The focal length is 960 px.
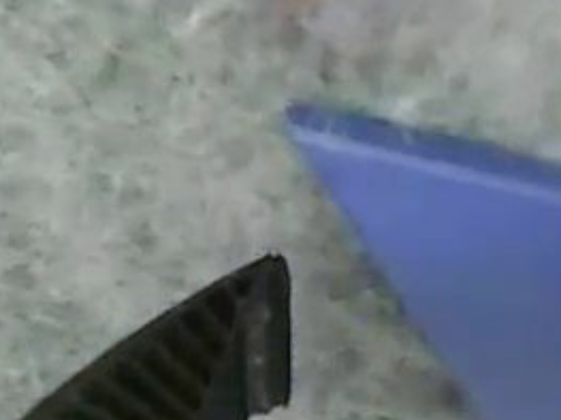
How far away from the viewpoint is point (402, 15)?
10.7 centimetres

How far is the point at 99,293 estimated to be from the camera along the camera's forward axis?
0.434ft

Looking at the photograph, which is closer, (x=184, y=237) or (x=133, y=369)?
(x=133, y=369)

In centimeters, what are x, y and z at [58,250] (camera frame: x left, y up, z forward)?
(2.9, -0.5, 12.9)

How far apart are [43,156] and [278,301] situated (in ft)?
0.11

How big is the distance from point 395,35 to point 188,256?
41 mm

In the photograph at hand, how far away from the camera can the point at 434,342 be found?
0.400 ft

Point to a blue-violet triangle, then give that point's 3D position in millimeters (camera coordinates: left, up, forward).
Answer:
(515, 252), at (-28, -5, 113)

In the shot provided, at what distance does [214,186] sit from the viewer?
0.12 metres

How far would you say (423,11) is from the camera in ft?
0.35

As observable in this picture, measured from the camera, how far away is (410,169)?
10.9 cm

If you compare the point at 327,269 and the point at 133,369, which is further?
the point at 327,269

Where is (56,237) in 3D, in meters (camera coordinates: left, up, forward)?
(0.029, -0.003, 0.128)

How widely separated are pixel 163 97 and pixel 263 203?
1.9 centimetres

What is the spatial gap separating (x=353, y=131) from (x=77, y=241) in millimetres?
41

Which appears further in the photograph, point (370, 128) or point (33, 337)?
point (33, 337)

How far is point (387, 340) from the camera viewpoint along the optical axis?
0.431 feet

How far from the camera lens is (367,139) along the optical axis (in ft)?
0.36
